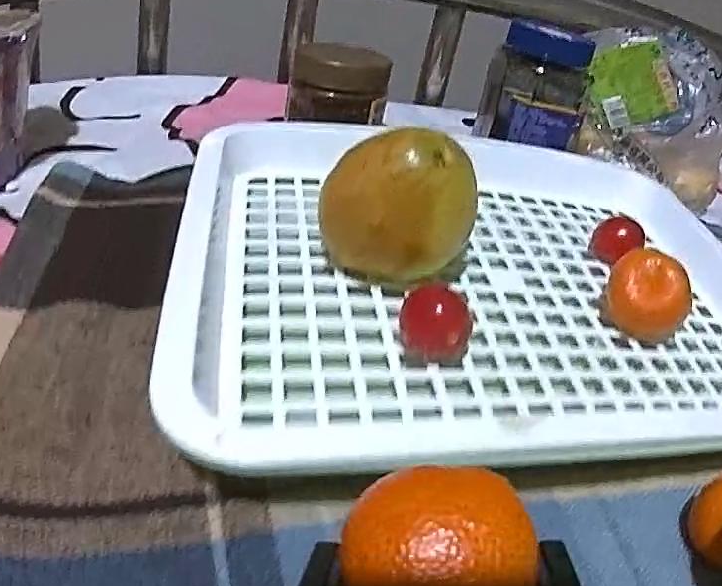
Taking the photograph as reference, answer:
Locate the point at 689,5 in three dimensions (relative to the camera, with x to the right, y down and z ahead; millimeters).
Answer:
(933, -917, 1495)

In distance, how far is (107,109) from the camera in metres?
0.46

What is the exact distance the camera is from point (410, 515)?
3.86 inches

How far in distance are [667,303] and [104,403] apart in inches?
9.73

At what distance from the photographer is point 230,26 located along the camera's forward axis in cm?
145.3

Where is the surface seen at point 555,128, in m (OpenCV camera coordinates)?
(0.132, -0.119, 0.402)

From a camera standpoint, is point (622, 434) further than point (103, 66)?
No

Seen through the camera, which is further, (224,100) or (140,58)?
(140,58)

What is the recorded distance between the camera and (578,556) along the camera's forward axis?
0.19 meters

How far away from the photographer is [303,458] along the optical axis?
16.8cm

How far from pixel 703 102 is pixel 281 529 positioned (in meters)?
0.45

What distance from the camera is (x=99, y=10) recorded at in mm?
1363

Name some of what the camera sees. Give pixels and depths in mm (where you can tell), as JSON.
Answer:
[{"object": "white tray", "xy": [209, 276]}, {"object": "orange", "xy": [438, 562], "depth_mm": 92}]

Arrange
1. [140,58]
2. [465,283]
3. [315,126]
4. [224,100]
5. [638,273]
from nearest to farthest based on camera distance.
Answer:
[638,273] → [465,283] → [315,126] → [224,100] → [140,58]

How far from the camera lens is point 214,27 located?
4.750 ft

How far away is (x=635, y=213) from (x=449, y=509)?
0.37 meters

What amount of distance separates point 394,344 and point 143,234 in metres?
0.15

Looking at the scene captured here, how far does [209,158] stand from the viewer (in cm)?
31.9
